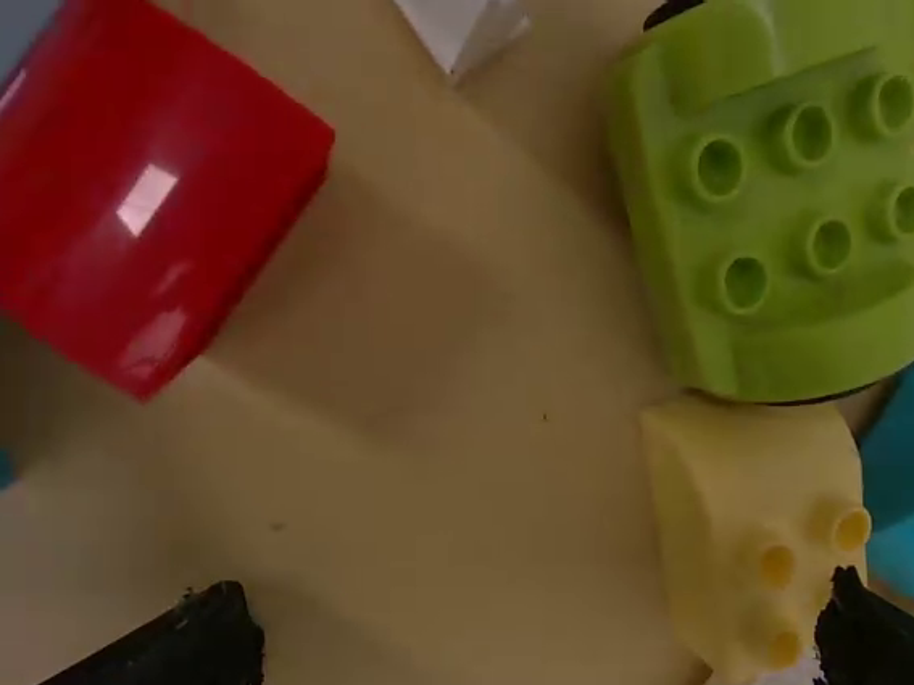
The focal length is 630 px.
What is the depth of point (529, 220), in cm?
10.2
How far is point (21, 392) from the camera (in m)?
0.083
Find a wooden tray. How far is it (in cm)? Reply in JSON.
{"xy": [437, 453], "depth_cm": 10.3}
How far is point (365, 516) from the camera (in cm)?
10.1
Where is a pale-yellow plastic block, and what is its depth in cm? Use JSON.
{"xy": [708, 508], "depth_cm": 10.1}
